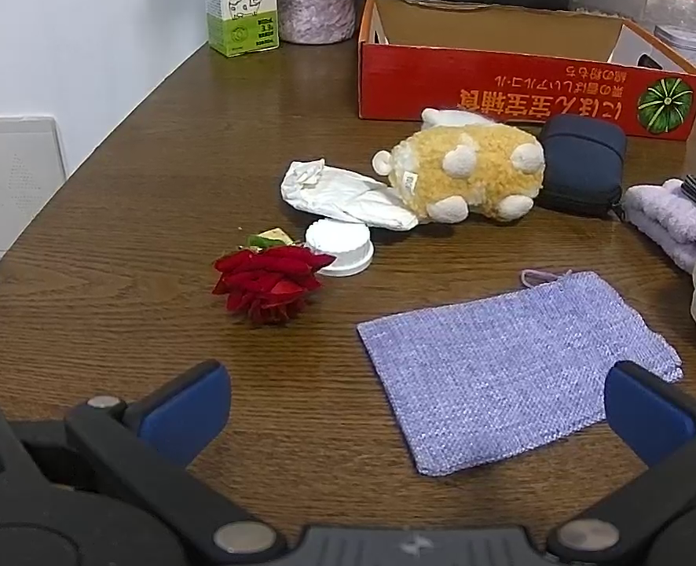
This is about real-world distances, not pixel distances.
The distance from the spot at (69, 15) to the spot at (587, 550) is 101 cm.
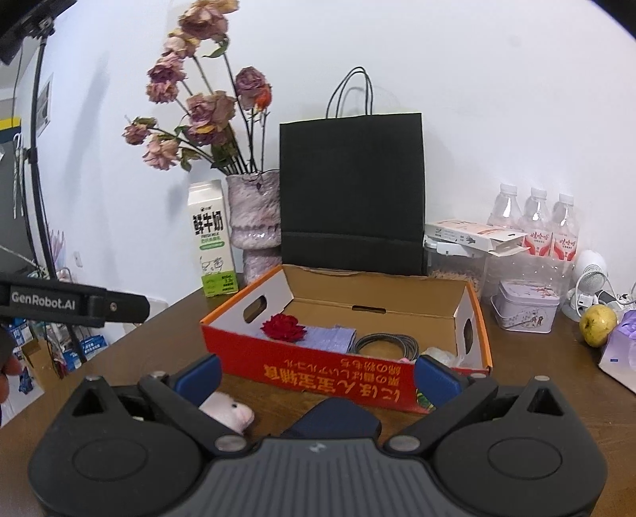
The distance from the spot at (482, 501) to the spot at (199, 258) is 59 cm.
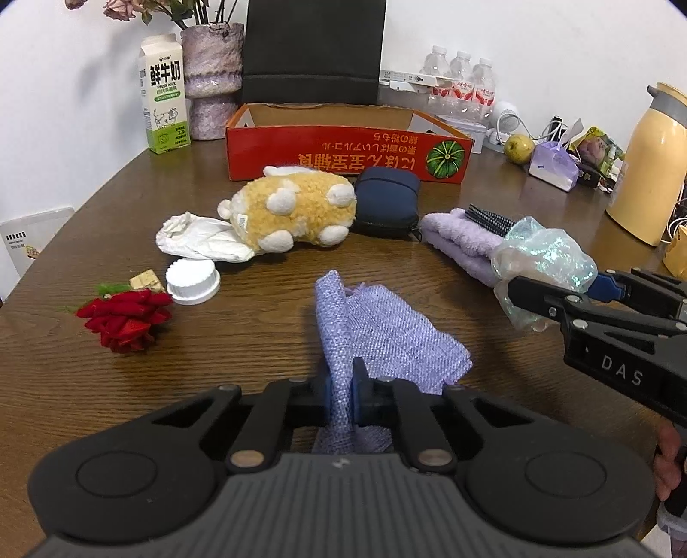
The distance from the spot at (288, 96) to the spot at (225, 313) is 48 cm.
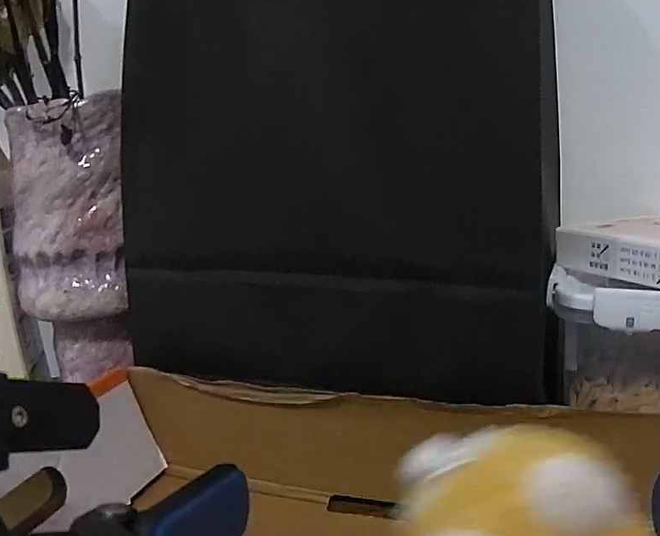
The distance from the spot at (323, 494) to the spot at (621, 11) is 34 cm.
